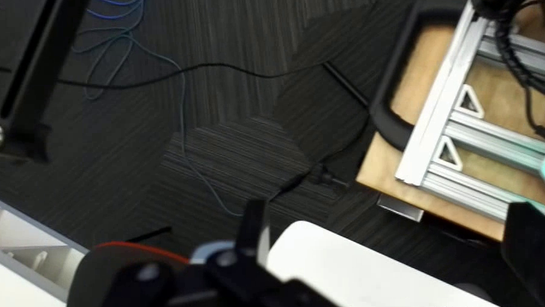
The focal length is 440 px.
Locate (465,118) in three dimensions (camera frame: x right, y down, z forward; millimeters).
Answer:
(260, -48, 578)

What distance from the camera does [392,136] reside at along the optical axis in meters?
0.614

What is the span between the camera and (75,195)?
174.5 centimetres

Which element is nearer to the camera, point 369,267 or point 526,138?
point 526,138

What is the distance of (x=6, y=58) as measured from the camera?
1948 millimetres

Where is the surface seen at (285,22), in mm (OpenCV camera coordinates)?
(49, -470, 1604)

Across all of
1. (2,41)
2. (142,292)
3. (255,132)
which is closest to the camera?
(142,292)

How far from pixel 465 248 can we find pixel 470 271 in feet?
0.226

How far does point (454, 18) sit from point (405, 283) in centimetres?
38.9

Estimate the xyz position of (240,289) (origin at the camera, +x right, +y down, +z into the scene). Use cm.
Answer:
(-0.7, 3.2, 10.2)

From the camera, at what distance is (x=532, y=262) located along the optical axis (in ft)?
0.441

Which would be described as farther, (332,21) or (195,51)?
(195,51)

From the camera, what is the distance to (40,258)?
1.470m

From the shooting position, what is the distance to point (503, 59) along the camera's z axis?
1.839 feet

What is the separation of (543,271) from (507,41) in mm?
508

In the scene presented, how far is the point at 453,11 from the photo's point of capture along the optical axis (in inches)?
24.22

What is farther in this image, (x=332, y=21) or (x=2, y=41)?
(x=2, y=41)

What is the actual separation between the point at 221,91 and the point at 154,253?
0.724 meters

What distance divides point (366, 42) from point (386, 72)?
900 millimetres

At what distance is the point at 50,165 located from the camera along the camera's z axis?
180.0 cm

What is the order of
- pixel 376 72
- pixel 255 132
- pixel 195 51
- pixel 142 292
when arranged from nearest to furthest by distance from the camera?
pixel 142 292
pixel 376 72
pixel 255 132
pixel 195 51

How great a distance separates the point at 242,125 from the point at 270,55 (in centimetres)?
27.4

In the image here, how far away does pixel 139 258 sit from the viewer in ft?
3.641
